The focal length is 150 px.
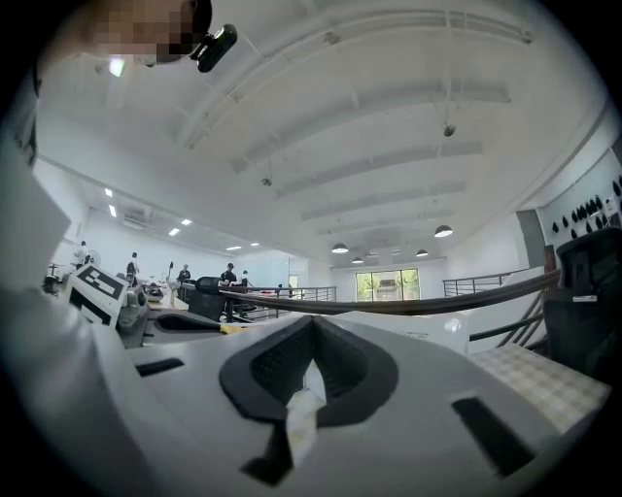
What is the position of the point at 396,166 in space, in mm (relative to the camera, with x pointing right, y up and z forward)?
(1979, 1808, 2947)

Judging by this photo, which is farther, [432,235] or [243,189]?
[432,235]

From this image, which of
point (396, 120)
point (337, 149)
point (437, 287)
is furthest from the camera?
point (437, 287)

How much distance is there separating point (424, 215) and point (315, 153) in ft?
14.242

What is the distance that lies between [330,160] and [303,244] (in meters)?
3.301

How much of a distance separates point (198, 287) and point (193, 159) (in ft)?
9.103

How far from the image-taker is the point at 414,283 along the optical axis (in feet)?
18.874

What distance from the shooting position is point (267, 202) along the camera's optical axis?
426.7 cm

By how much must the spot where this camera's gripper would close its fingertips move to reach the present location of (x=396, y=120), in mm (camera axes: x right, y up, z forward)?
(1494, 2223, 1821)

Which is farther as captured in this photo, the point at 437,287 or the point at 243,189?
the point at 437,287

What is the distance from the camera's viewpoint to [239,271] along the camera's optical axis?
20.783ft

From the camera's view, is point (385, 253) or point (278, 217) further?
point (385, 253)

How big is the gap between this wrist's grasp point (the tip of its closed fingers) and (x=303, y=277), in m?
5.930

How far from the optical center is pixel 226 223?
3368mm

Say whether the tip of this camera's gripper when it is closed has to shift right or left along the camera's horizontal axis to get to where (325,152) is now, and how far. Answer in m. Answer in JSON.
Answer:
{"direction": "right", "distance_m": 0.284}

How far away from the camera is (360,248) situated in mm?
6681

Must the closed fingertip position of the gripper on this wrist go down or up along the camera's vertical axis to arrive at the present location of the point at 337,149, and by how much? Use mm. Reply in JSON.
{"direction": "up", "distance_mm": 2013}

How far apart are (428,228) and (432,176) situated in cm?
290.9

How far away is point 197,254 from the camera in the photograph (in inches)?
221.20

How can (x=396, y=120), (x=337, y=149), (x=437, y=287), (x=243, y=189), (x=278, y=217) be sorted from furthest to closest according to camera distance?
1. (x=437, y=287)
2. (x=278, y=217)
3. (x=243, y=189)
4. (x=337, y=149)
5. (x=396, y=120)

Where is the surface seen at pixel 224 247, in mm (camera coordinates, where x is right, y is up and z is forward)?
(-3986, -188, 6120)

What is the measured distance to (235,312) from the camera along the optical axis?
10.759 ft

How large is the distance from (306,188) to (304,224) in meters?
1.981

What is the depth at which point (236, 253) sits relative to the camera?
20.338 feet

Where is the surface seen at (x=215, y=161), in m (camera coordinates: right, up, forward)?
(-2.154, 1.813, 2.660)

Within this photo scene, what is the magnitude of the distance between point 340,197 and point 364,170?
133.4 cm

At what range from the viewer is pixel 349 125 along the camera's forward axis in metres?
2.165
